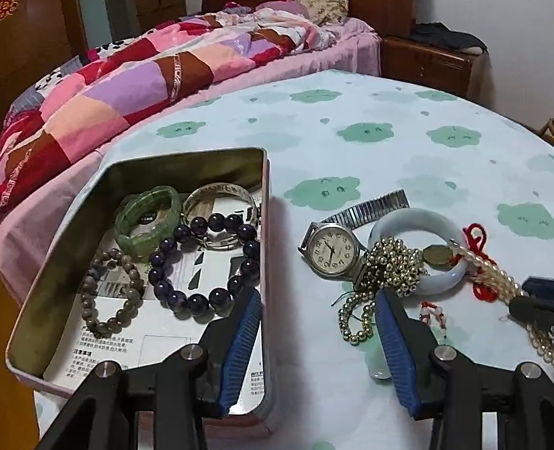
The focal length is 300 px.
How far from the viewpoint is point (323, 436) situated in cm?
12.2

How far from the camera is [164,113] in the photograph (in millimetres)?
838

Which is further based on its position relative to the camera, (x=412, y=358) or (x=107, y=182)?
(x=107, y=182)

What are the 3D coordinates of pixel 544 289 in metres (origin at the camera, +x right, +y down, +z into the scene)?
(0.163, 0.043, 0.129)

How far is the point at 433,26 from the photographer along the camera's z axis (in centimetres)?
134.0

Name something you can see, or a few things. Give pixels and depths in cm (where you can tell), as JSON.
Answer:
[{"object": "silver bangle", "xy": [220, 190]}, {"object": "green bracelet", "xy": [146, 214]}, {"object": "brown bead bracelet", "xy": [114, 293]}, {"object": "gold bead chain", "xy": [387, 271]}, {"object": "bed", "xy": [141, 84], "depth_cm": 80.5}, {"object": "dark bead bracelet", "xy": [205, 261]}]

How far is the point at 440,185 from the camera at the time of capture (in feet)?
0.810

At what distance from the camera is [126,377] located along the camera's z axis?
74 mm

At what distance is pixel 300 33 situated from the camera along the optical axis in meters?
1.182

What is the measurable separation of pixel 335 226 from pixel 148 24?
3.589 m

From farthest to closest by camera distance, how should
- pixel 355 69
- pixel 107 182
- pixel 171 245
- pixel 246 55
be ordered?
pixel 355 69, pixel 246 55, pixel 107 182, pixel 171 245

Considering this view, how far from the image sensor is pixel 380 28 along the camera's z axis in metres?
1.419

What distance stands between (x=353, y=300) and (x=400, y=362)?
9.9 centimetres

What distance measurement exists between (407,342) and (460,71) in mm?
1605

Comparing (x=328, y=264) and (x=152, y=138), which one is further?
(x=152, y=138)

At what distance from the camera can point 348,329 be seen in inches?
6.53

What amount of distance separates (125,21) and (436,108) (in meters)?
3.633

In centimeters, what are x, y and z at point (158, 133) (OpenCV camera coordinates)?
(-16.2, -12.0, 37.2)
